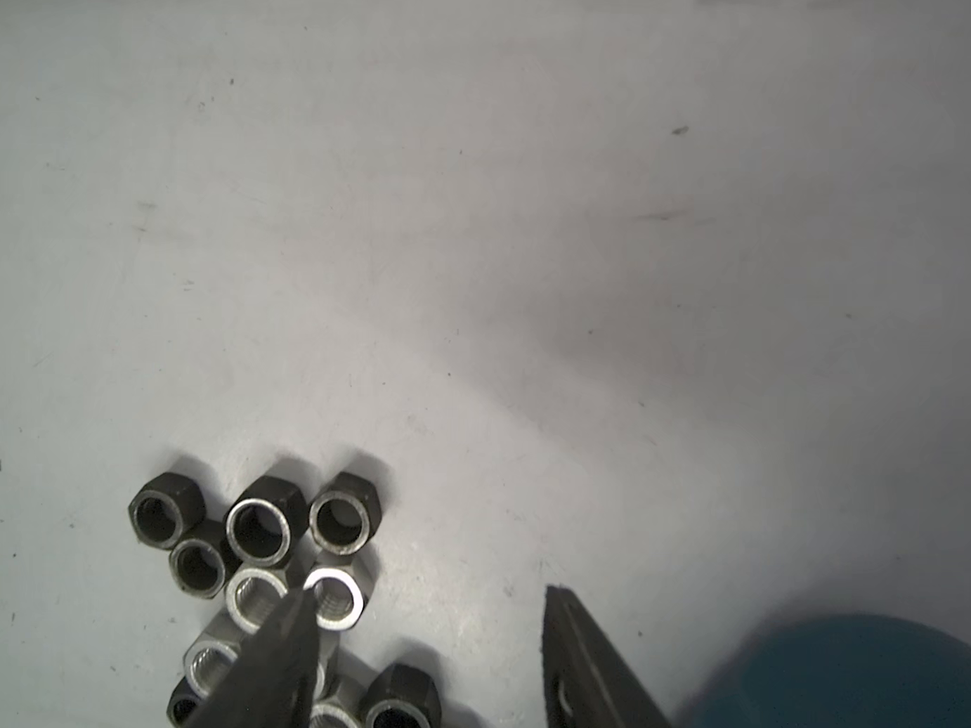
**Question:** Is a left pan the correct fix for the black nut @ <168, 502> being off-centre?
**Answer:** yes

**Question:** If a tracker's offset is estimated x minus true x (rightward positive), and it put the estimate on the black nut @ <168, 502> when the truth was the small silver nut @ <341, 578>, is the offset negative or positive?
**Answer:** negative

